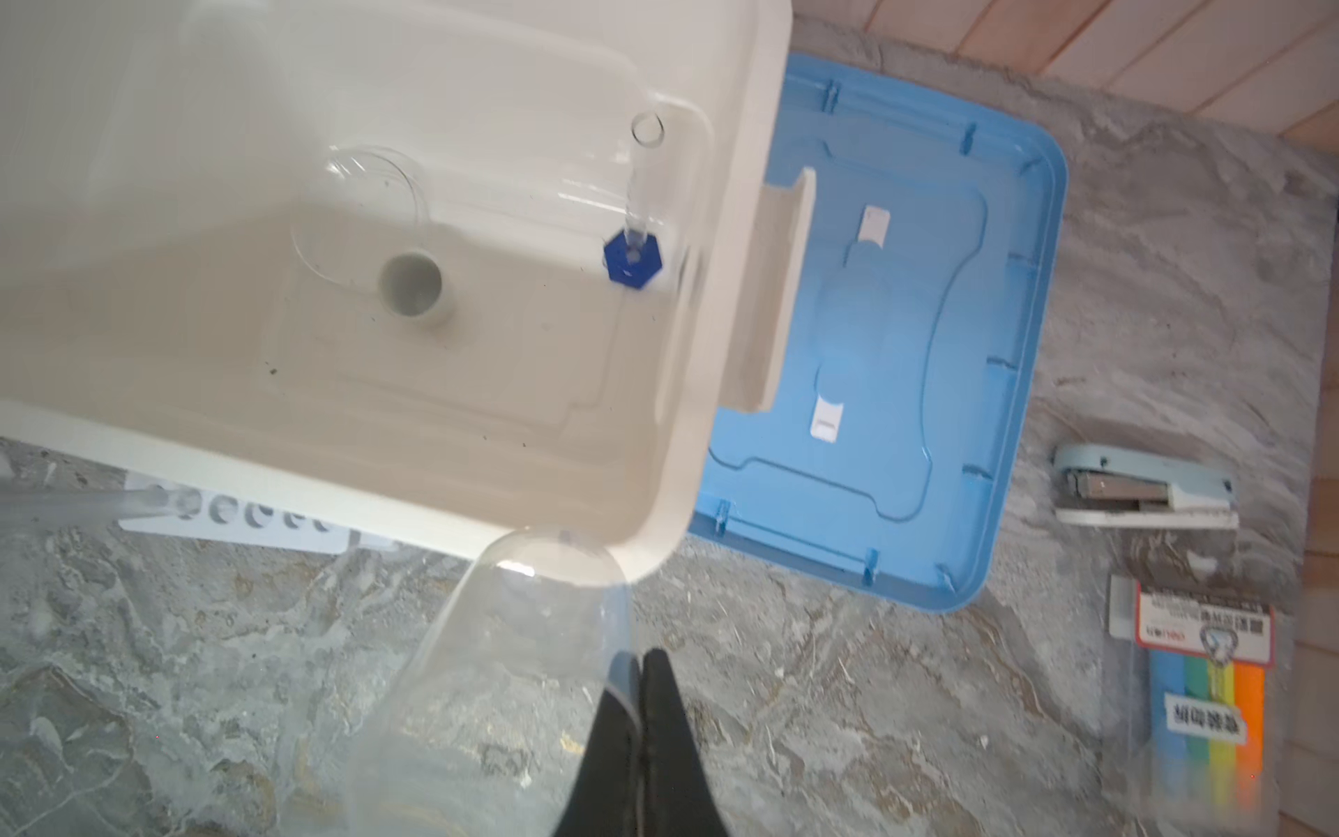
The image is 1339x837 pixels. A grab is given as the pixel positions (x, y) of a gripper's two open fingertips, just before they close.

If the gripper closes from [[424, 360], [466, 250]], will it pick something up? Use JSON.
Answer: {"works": true}

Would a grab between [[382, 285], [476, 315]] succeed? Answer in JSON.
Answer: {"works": false, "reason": "blocked"}

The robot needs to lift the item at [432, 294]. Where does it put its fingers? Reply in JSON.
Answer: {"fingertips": [[400, 338], [455, 259]]}

